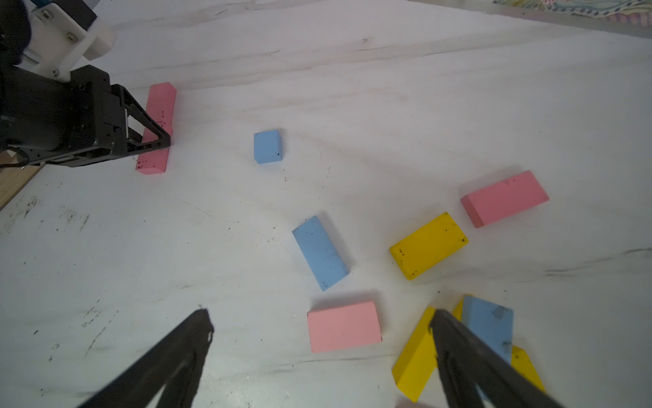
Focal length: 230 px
Which way, right or left, should the blue block at (488, 325) be shifted to be centred horizontally in the image?
left
Given that the blue block at (488, 325) won't move, must the blue cube at (267, 147) go left or right to reach it?
right
In camera terms, the target is the blue cube at (267, 147): what left/right, up/down and forward/back move should the pink block at (344, 326) make to get there? (Unit: cm)
left by 8.0 cm, up by 15.5 cm, forward by 6.4 cm
